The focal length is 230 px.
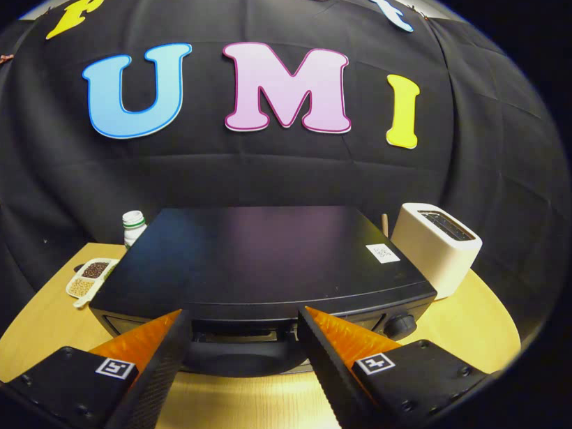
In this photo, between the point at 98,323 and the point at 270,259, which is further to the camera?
the point at 98,323

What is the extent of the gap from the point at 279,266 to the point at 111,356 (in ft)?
0.543

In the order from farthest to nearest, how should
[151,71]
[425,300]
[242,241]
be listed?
[151,71]
[242,241]
[425,300]

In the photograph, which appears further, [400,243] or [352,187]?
[352,187]

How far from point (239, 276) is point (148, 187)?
525 millimetres

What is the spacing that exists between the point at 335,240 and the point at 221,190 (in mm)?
442

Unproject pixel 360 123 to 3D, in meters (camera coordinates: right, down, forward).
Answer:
(0.234, -0.308, 0.614)

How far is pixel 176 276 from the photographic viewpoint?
179mm

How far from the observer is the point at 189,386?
208 mm

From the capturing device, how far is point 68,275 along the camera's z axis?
35.3cm

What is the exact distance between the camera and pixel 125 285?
155 mm

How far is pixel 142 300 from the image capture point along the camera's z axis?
14.5 centimetres

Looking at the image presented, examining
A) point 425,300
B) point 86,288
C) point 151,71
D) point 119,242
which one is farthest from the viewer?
point 119,242

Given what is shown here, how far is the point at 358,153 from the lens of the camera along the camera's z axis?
0.657 metres

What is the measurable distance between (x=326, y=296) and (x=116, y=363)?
0.515 feet

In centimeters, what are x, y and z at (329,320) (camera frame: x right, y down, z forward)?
(2.9, 7.3, 12.4)

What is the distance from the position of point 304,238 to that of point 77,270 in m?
0.560

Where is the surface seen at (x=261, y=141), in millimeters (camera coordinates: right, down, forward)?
(-58, -222, 579)

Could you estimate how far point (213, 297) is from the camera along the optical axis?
0.533ft

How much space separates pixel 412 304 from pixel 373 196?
0.619m

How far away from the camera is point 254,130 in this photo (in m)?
0.559

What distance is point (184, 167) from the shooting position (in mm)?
560
